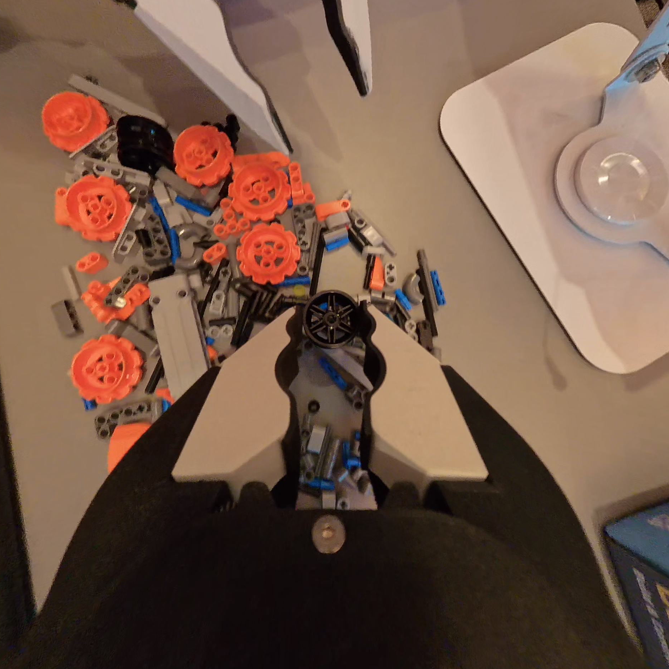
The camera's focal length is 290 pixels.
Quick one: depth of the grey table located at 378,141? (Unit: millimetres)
205

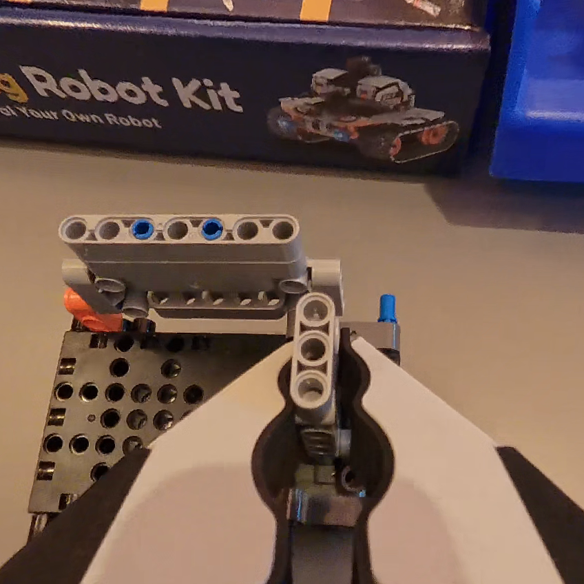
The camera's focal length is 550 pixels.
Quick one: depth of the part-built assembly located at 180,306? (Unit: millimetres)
155

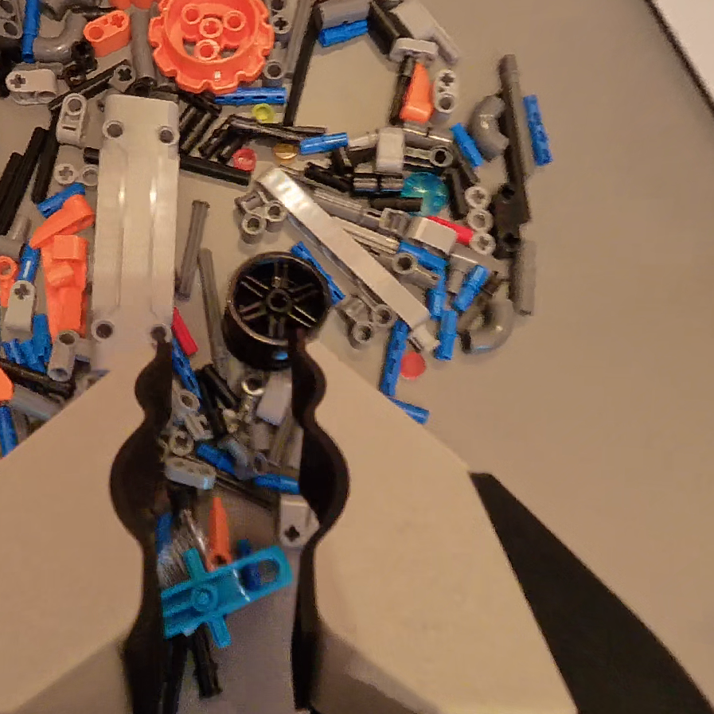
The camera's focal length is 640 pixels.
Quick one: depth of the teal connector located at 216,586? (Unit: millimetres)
173

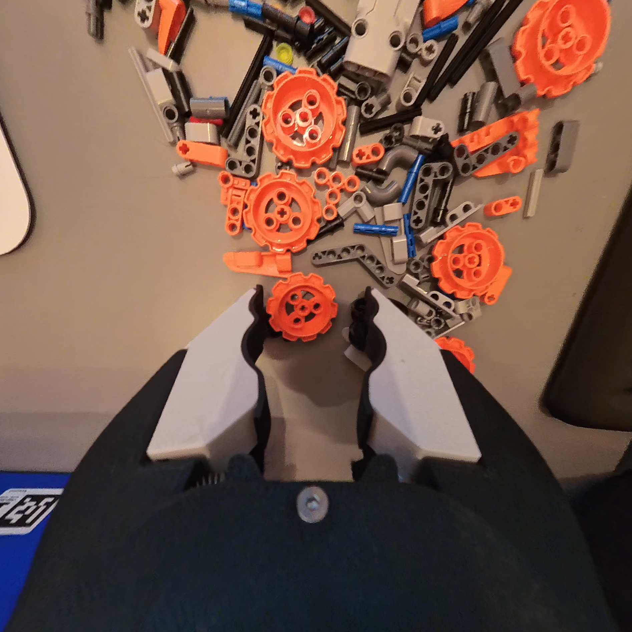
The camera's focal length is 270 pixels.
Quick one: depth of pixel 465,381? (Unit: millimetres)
79

